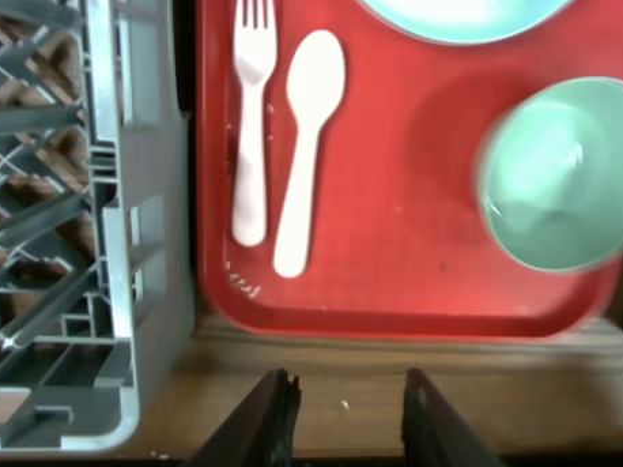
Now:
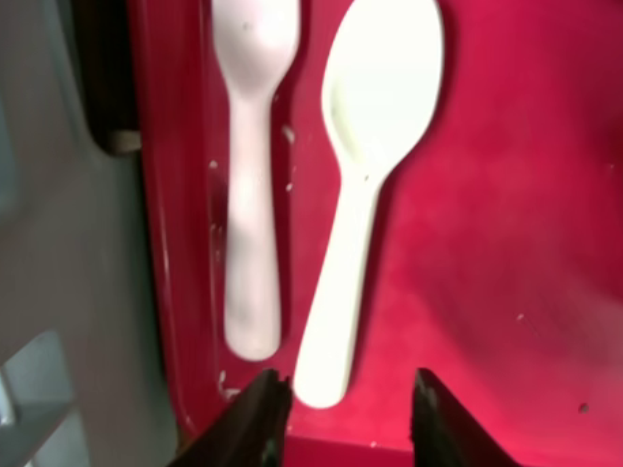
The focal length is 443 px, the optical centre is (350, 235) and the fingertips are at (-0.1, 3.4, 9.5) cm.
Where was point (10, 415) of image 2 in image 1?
[137, 237]
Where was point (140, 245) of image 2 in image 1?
[187, 173]
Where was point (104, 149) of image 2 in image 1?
[179, 113]
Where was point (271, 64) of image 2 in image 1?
[263, 71]
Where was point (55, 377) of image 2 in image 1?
[157, 223]
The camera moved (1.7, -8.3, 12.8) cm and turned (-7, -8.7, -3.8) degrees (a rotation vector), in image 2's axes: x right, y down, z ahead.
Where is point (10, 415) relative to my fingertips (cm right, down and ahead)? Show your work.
In image 1: (137, 237)
Lens distortion: small
With the camera's turn undone = (137, 237) rotated by (7, 8.7, 3.8) degrees = (215, 173)
Shift in y = 173 - 415 = -242 px
Pixels from centre = 173 - 235 = -62 px
Depth = (focal length * move down - pixels from centre * move ahead) / shift = (443 * (-8.3) - (-62) * 12.8) / (-242) = (-3676.9 - (-793.6)) / (-242) = -2883.3 / (-242) = 11.9 cm
Right of the camera ~ -9.3 cm
Down from the camera ~ 4.9 cm
From the fingertips = (right, down, depth) - fingertips = (-9.3, 4.9, 11.9) - (-0.1, 3.4, 9.5) = (-9.2, 1.5, 2.4) cm
Between the fingers? no
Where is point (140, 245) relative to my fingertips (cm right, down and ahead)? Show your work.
In image 1: (187, 173)
Lens distortion: small
With the camera's turn undone = (187, 173) rotated by (7, 8.7, 3.8) degrees = (263, 112)
Shift in y = 112 - 245 = -133 px
Pixels from centre = 112 - 235 = -123 px
Depth = (focal length * move down - pixels from centre * move ahead) / shift = (443 * (-8.3) - (-123) * 12.8) / (-133) = (-3676.9 - (-1574.4)) / (-133) = -2102.5 / (-133) = 15.8 cm
Right of the camera = (x - centre x) * depth / focal length = (140 - 350) * 15.8 / 443 = -7.5 cm
Down from the camera = (y - centre y) * depth / focal length = (245 - 235) * 15.8 / 443 = 0.4 cm
From the fingertips = (right, down, depth) - fingertips = (-7.5, 0.4, 15.8) - (-0.1, 3.4, 9.5) = (-7.4, -3.0, 6.3) cm
Between the fingers? no
